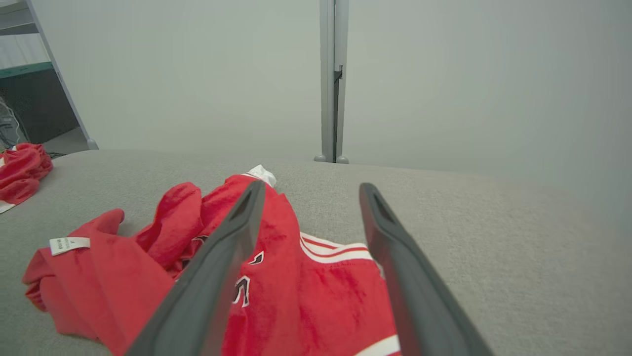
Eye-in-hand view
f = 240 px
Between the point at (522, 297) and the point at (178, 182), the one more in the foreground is the point at (522, 297).
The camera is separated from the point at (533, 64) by 52.1 cm.
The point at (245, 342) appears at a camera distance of 16.9 cm.
